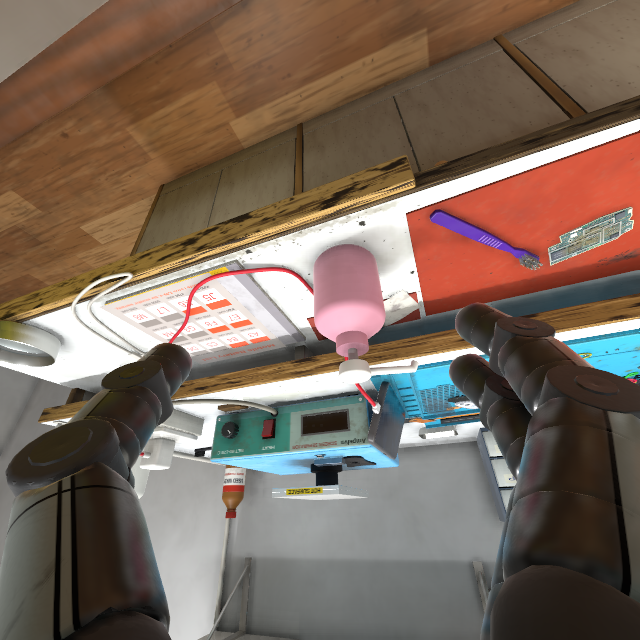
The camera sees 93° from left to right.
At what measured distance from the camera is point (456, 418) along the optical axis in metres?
0.587

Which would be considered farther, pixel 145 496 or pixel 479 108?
pixel 145 496

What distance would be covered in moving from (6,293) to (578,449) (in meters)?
2.111

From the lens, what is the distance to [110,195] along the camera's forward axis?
103.2 centimetres

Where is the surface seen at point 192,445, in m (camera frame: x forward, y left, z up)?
(0.778, 0.330, -0.325)

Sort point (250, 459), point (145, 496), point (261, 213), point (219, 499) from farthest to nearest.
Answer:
point (145, 496) → point (219, 499) → point (250, 459) → point (261, 213)

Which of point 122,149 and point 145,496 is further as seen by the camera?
point 145,496

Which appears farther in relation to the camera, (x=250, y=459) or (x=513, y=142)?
(x=250, y=459)

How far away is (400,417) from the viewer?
501 millimetres

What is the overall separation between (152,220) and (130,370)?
3.117 feet

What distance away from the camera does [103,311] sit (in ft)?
1.297

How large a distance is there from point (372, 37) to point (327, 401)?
831 millimetres

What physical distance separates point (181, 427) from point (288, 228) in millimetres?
408

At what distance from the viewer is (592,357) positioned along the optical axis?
36.8 cm

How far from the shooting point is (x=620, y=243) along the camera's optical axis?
31.3cm

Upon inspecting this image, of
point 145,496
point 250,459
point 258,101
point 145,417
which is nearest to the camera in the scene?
point 145,417

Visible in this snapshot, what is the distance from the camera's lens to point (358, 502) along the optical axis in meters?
0.855

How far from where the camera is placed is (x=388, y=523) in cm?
80.5

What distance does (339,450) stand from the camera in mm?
426

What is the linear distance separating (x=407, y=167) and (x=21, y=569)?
29.9 centimetres

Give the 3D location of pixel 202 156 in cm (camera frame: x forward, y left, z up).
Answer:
(92.8, 36.3, 50.4)

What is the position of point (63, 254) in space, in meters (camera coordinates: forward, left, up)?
(1.255, 1.070, 0.273)

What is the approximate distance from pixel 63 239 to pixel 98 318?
1.102 metres
